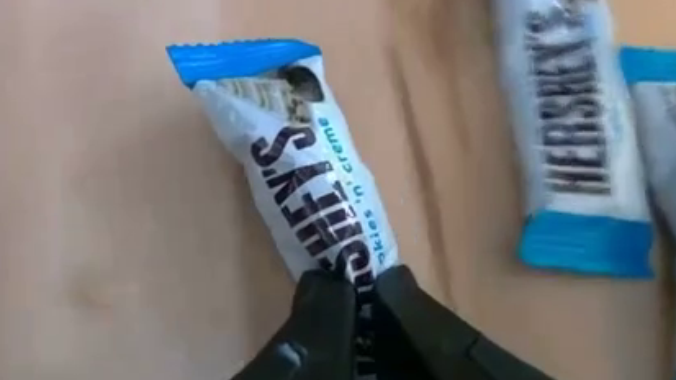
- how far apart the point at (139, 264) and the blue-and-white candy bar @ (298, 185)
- 0.042 metres
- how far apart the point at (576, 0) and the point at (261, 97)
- 0.089 metres
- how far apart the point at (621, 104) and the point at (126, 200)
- 0.118 metres
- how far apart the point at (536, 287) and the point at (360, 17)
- 0.083 metres
